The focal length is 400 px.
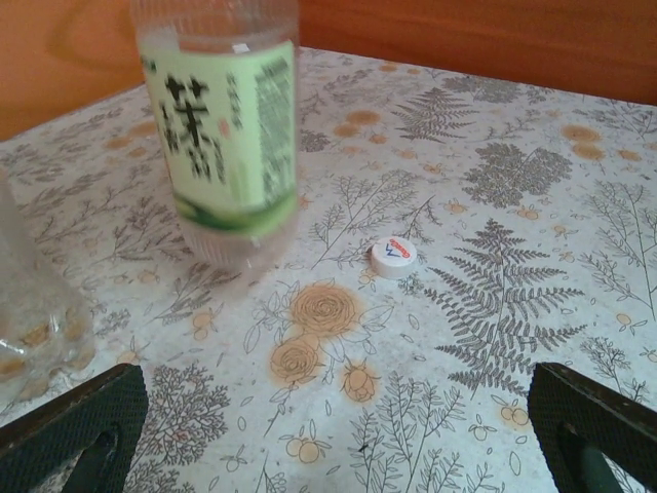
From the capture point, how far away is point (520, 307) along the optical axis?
0.257 m

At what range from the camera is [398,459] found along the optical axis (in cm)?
19.0

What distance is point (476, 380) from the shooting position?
0.220m

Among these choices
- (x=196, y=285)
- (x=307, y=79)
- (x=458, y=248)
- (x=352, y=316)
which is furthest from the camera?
(x=307, y=79)

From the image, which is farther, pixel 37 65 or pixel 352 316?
pixel 37 65

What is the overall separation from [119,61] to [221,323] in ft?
1.707

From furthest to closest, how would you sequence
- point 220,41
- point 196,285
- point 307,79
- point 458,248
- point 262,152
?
point 307,79 > point 458,248 > point 196,285 > point 262,152 > point 220,41

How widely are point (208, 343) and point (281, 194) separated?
10.3cm

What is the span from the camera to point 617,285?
27.0 centimetres

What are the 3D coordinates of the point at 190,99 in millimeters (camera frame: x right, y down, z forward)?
(-58, -61, 166)

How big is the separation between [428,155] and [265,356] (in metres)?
0.268

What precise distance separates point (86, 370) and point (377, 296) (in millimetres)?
180

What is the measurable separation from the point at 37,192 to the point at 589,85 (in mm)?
673

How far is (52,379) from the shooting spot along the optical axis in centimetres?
22.5

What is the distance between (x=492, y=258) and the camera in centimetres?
29.2

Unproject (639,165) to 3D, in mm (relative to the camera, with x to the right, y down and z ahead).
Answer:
(300, -77, 383)

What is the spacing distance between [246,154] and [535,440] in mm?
196

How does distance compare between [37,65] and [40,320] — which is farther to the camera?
[37,65]

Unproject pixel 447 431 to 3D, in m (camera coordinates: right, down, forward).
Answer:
(0.059, 0.093, 0.199)

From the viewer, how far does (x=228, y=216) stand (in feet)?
0.665

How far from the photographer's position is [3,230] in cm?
17.0

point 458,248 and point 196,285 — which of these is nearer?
point 196,285

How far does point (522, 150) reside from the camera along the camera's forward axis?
0.408 meters
